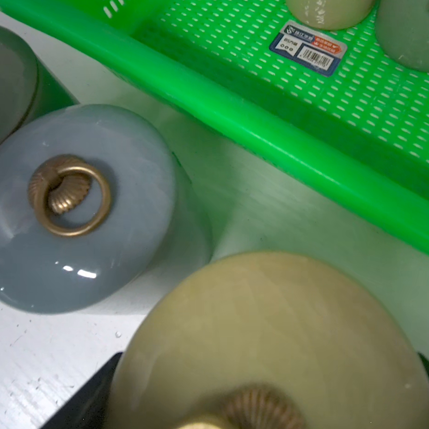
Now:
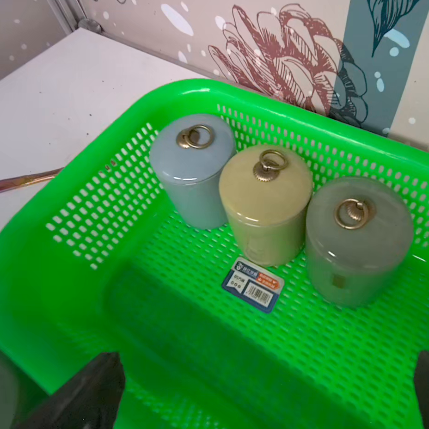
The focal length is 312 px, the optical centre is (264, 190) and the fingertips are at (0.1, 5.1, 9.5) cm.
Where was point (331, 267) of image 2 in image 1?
out of view
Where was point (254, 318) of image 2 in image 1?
[311, 80]
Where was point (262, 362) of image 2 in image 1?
[322, 122]
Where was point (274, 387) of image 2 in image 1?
[337, 146]
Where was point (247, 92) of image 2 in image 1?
out of view
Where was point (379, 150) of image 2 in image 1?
out of view
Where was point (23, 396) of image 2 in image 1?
[41, 94]
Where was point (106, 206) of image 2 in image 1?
out of view
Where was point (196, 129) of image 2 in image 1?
out of view
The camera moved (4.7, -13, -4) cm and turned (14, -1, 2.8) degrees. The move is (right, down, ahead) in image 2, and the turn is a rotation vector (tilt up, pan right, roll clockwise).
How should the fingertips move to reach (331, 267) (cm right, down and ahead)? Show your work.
In image 1: out of view, so can't triangulate
Estimated depth ≈ 23.0 cm
Right of the camera ≈ 5.0 cm
Down from the camera ≈ 5.3 cm
From the fingertips = (right, down, depth) − fingertips = (5.0, 5.3, 23.0) − (0.1, 5.1, 9.5) = (4.9, 0.2, 13.5) cm
Between the fingers? no
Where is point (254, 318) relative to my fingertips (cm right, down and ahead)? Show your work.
In image 1: (311, 80)
Lens distortion: small, but non-square pixels can throw off triangulation
Estimated depth ≈ 28.8 cm
Right of the camera ≈ -0.9 cm
Down from the camera ≈ 11.1 cm
From the fingertips = (right, down, depth) − fingertips = (-0.9, 11.1, 28.8) − (0.1, 5.1, 9.5) = (-1.0, 6.0, 19.3) cm
Between the fingers? no
